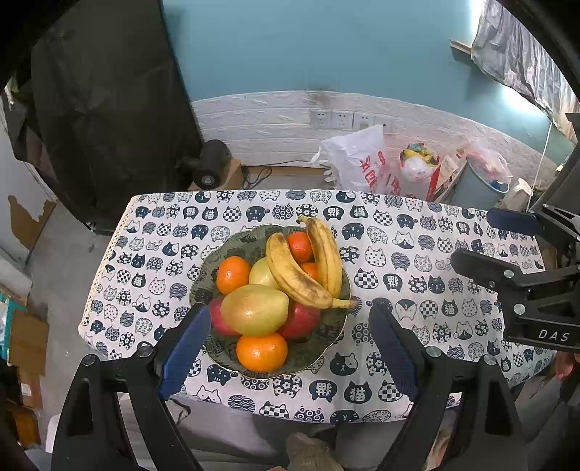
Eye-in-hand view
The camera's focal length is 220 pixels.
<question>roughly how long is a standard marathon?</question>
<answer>A marathon is about 42.2 km long.</answer>
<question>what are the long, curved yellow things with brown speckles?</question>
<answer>bananas</answer>
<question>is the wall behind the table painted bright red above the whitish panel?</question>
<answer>No, the wall above the panel is blue.</answer>
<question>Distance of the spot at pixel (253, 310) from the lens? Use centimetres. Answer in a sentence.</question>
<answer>From the viewpoint of this photo, the spot at pixel (253, 310) is 23.4 centimeters away.</answer>
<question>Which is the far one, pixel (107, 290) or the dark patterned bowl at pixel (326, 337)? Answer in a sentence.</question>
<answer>Comparing how far pixel (107, 290) and the dark patterned bowl at pixel (326, 337) are from the camera, the farther is pixel (107, 290).</answer>
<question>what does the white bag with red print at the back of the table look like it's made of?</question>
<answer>thin plastic</answer>
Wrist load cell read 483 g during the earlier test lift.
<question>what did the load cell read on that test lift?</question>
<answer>It read 483 g.</answer>
